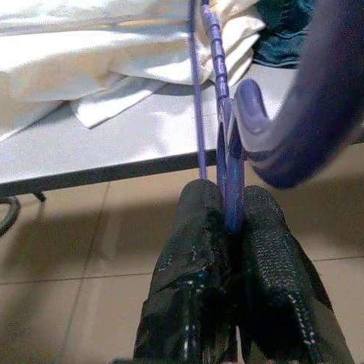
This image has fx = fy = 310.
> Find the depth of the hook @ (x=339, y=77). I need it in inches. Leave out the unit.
1.7
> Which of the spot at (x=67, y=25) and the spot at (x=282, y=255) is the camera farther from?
spot at (x=67, y=25)
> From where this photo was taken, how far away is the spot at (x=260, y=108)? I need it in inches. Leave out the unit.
2.6
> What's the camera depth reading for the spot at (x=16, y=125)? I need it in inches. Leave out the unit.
11.6
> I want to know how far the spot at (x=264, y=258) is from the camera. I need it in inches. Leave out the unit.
2.4
